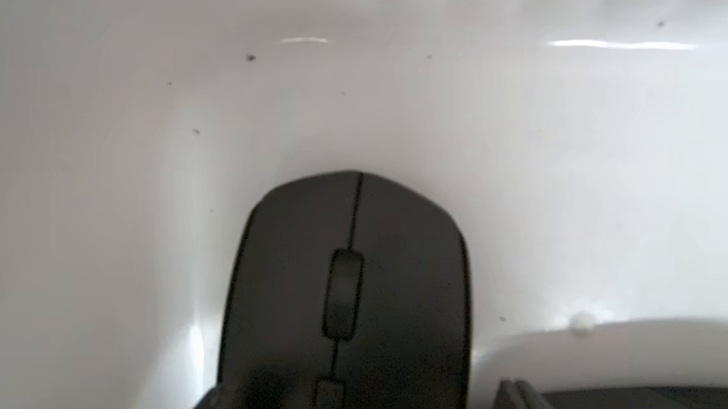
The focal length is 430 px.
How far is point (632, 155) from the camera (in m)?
0.098
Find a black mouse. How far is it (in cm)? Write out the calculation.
Pixel: (347, 309)
Opposite edges: (221, 351), (470, 351)
Size in the image = 470 − 221 = 249 px
Physical size ≈ 5.3 cm
Distance = focal length × physical size / size in the image = 430 × 5.3 / 249 = 9.2 cm
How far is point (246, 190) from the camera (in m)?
0.113
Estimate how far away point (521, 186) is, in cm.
10.3
